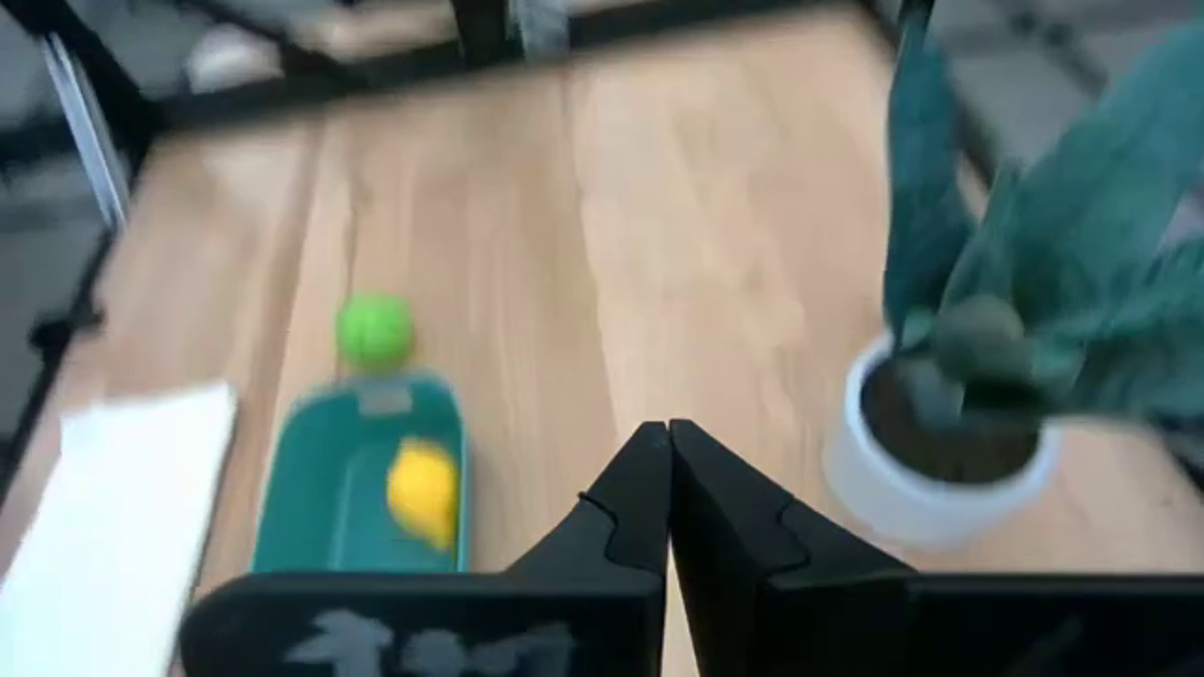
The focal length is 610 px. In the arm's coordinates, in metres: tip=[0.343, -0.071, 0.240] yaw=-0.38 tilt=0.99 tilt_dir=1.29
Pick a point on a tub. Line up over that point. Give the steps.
Tub: at (318, 493)
Going straight down, the gripper lands at: (692, 654)
Error right in the picture ~ -0.218 m
Error up in the picture ~ 0.088 m
Picture right, in the arm's axes = (cos(yaw), sin(yaw)) = (cos(-0.38), sin(-0.38)) = (0.929, -0.371)
Picture up, in the arm's axes = (-sin(yaw), cos(yaw)) = (0.371, 0.929)
Move = error right * picture right + error up * picture up = -0.218 * (0.929, -0.371) + 0.088 * (0.371, 0.929) = (-0.170, 0.163) m
Goal = tip + move = (0.343, -0.071) + (-0.170, 0.163) = (0.173, 0.092) m
Length of the move = sqrt((-0.170)**2 + 0.163**2) = 0.236 m
Lined up before the move (within 0.02 m)? 0.236 >= 0.02, so no
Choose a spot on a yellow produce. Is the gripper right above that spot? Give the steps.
Yellow produce: at (426, 484)
Going straight down, the gripper lands at: (692, 654)
Error right in the picture ~ -0.139 m
Error up in the picture ~ 0.081 m
Picture right, in the arm's axes = (cos(yaw), sin(yaw)) = (cos(-0.38), sin(-0.38)) = (0.929, -0.371)
Picture up, in the arm's axes = (-sin(yaw), cos(yaw)) = (0.371, 0.929)
Move = error right * picture right + error up * picture up = -0.139 * (0.929, -0.371) + 0.081 * (0.371, 0.929) = (-0.099, 0.127) m
Goal = tip + move = (0.343, -0.071) + (-0.099, 0.127) = (0.244, 0.056) m
Length of the move = sqrt((-0.099)**2 + 0.127**2) = 0.161 m
Lined up (within 0.02 m)? 0.161 >= 0.02, so no
